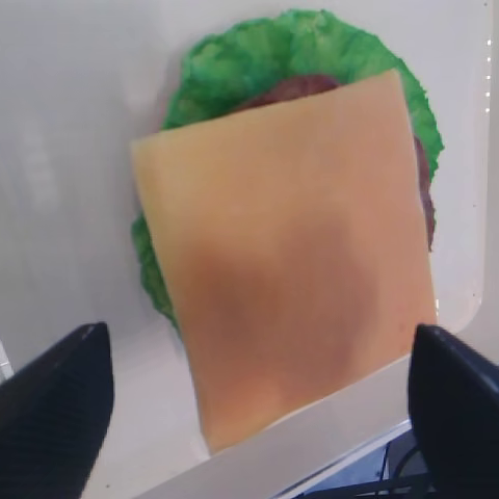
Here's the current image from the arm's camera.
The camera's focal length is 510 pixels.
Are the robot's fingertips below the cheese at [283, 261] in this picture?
yes
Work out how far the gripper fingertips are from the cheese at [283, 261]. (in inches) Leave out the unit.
1.0
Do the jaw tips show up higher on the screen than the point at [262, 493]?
yes
